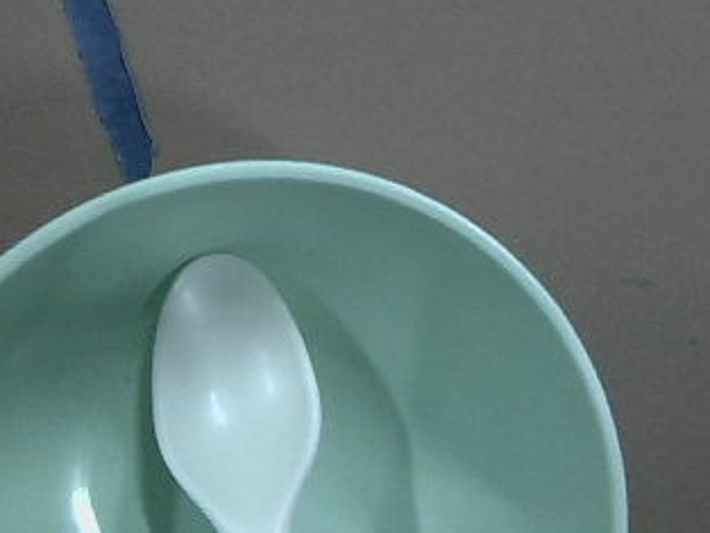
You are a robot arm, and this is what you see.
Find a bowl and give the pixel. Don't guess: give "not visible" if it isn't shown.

<482, 479>

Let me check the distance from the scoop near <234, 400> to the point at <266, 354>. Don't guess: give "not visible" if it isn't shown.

About 1.1 centimetres, straight-line.

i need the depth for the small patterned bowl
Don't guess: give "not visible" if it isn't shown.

not visible

